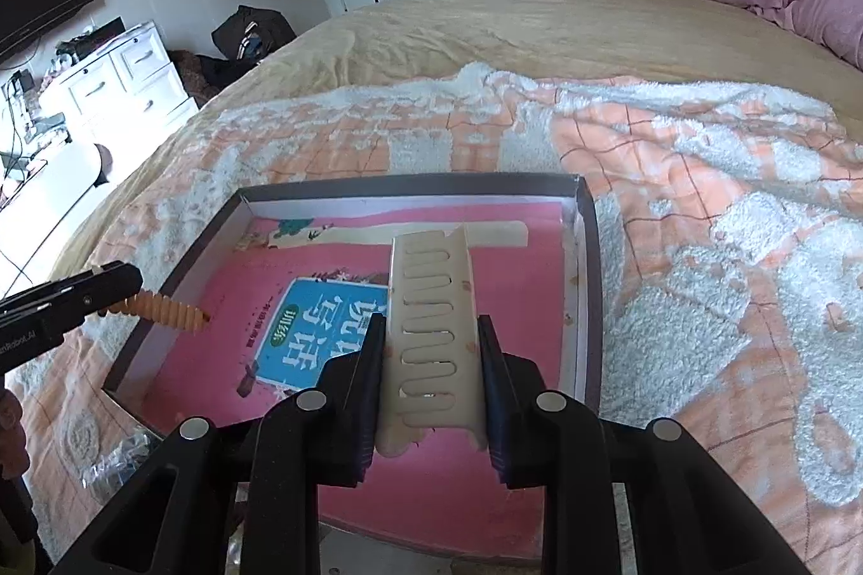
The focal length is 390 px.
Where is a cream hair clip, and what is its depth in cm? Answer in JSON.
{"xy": [432, 341], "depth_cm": 10.3}
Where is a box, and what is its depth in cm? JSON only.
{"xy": [587, 258], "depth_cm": 21.5}
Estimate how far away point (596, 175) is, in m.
0.276
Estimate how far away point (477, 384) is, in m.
0.095
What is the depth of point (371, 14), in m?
1.187
